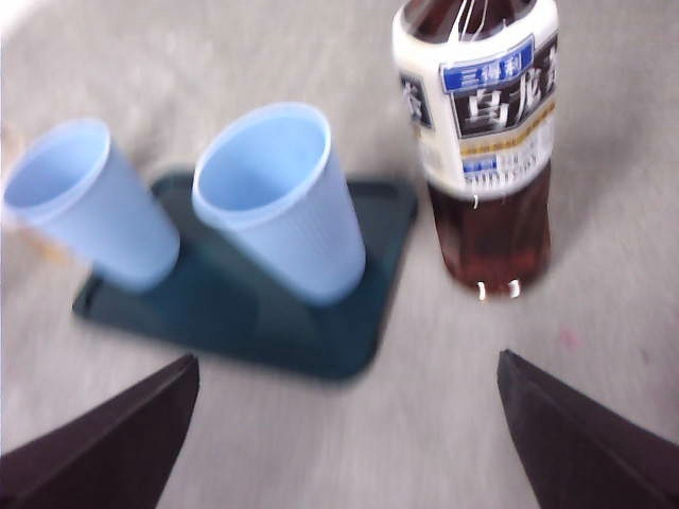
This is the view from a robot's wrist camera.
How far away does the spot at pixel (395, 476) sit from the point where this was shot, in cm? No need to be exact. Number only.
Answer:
26
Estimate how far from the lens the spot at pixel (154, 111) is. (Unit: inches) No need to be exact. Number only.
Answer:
21
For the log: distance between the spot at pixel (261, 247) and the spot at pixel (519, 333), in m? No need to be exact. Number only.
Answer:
0.16
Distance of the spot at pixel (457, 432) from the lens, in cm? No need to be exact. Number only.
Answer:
26
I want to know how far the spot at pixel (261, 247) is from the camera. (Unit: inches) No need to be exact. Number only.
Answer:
11
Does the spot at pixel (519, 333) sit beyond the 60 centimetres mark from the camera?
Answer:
no
